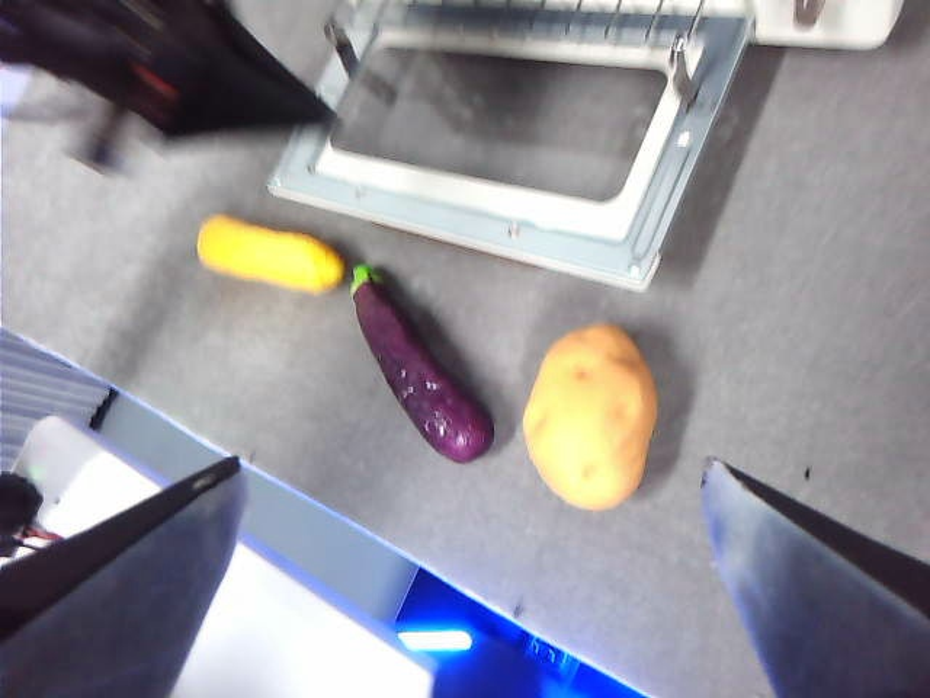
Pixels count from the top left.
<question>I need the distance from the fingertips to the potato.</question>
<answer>Distance from the fingertips to the potato: 18.8 centimeters.</answer>
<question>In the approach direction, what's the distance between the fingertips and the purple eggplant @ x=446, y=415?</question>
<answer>The forward offset of the purple eggplant from the gripper's fingertips along the gripper's pointing direction is 21.5 centimeters.</answer>
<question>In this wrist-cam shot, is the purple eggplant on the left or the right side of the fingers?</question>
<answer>With the gripper as reference, the purple eggplant sits to the left.</answer>
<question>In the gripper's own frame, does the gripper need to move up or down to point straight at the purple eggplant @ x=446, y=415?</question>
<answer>For pointing at the purple eggplant @ x=446, y=415, the required vertical shift in gripper coordinates is down.</answer>
